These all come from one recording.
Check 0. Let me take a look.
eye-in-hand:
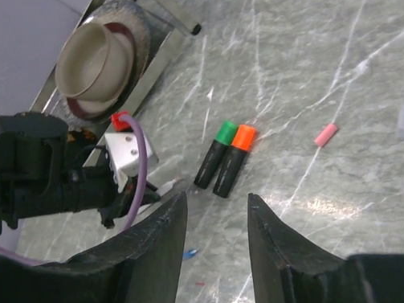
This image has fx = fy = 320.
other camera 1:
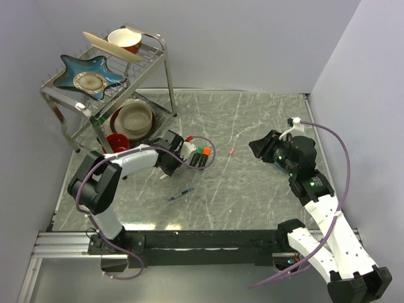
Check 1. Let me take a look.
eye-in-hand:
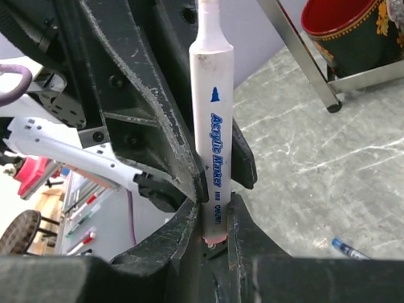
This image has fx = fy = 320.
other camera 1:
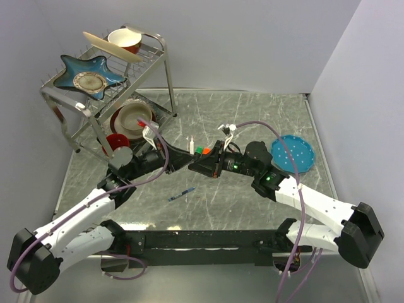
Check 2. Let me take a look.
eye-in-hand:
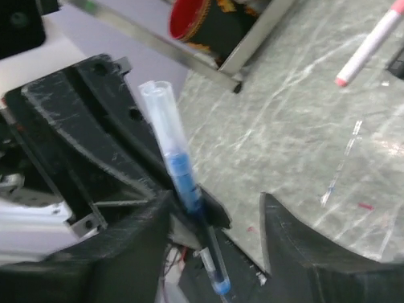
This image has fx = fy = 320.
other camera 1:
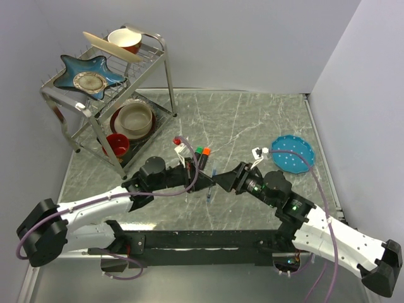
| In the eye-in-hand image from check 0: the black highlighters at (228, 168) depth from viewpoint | 43.7 cm. |
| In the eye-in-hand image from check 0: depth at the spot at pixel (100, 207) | 42.1 cm. |
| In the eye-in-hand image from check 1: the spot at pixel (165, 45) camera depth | 13.7 cm. |
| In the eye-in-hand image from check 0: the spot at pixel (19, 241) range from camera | 77.0 cm. |
